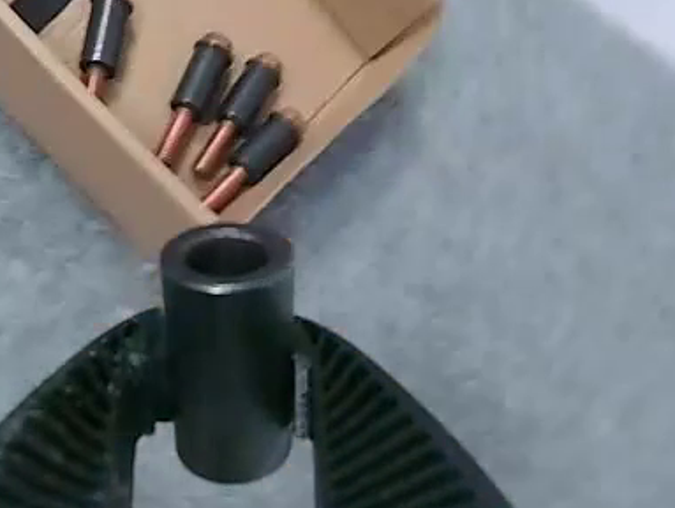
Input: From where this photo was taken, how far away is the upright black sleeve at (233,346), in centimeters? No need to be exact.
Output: around 12 centimeters
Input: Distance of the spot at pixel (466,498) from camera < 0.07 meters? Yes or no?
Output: no
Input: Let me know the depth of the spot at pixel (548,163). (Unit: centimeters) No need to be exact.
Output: around 50 centimeters
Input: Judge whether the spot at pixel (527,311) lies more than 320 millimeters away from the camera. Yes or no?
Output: yes
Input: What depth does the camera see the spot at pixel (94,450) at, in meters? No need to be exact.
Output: around 0.10 meters
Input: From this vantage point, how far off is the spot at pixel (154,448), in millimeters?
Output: around 347 millimeters
